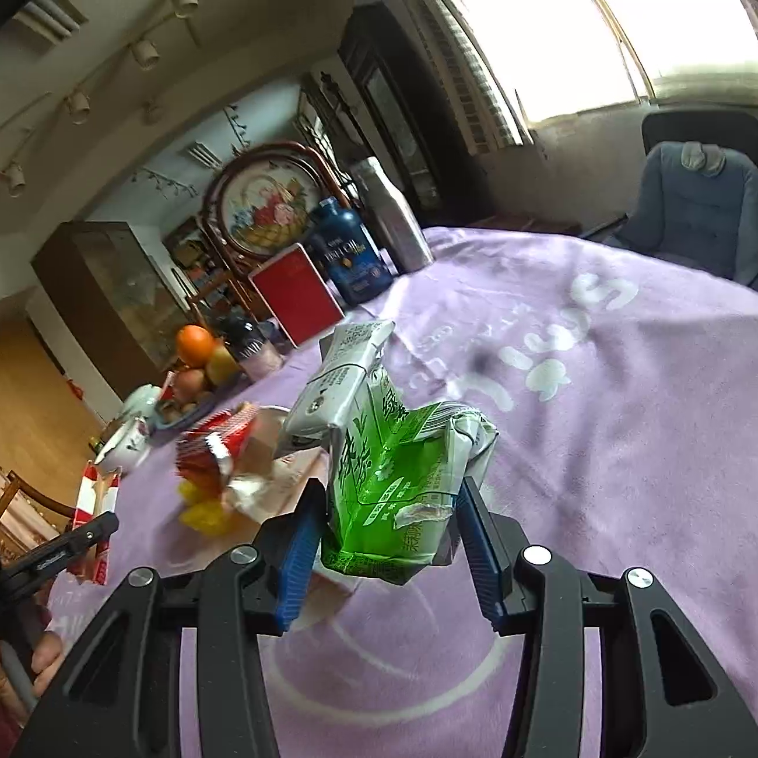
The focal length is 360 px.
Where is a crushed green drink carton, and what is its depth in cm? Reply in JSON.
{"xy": [401, 464], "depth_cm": 11.9}
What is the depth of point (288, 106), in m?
2.98
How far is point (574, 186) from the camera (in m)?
1.06
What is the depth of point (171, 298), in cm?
297.8
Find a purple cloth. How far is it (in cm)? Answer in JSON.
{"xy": [673, 414], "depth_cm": 15.2}
